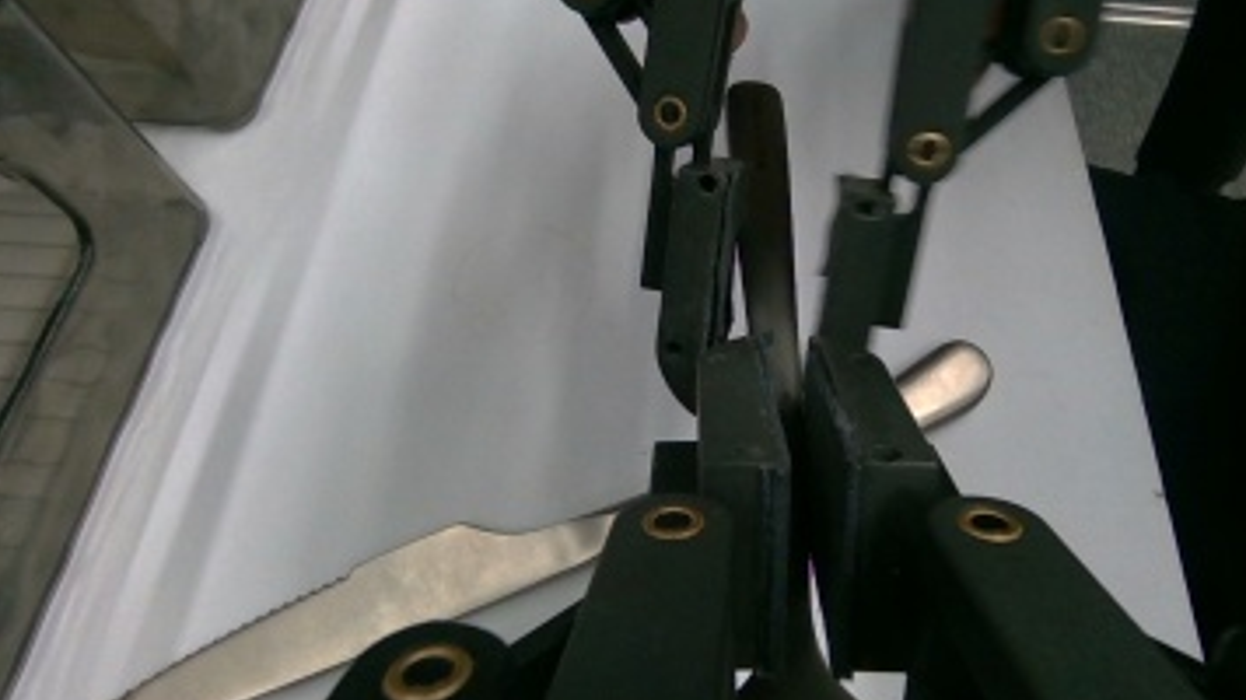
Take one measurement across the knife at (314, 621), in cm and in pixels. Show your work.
Physical size ≈ 1.8 cm
Edges: (304, 595), (332, 667)
Size in the image = sqrt((332 - 304)^2 + (667 - 595)^2) = 77 px
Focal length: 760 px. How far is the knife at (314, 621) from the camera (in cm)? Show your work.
Depth = focal length * physical size / size in the image = 760 * 1.8 / 77 = 17.8 cm
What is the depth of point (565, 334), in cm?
20.3
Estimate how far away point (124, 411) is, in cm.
18.7
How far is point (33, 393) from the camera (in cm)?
16.2
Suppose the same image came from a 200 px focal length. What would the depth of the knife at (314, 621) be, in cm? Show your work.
Depth = focal length * physical size / size in the image = 200 * 1.8 / 77 = 4.7 cm
